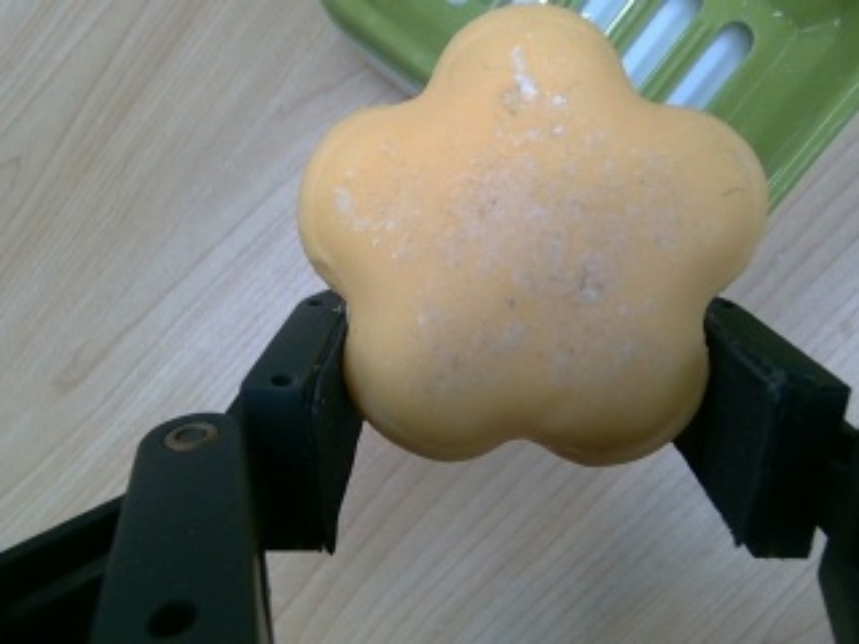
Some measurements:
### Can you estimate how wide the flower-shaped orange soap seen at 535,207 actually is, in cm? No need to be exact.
approx. 6 centimetres

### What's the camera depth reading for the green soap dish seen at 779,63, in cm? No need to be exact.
approx. 14 centimetres

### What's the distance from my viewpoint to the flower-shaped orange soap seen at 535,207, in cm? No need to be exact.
approx. 7 centimetres

